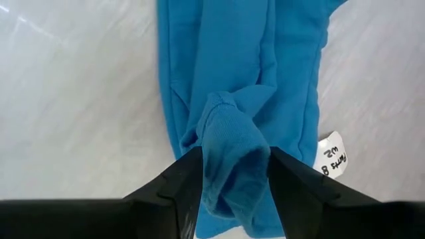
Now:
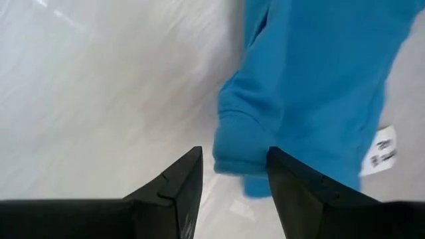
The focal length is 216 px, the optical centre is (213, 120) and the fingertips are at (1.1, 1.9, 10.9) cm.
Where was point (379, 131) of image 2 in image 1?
[324, 139]
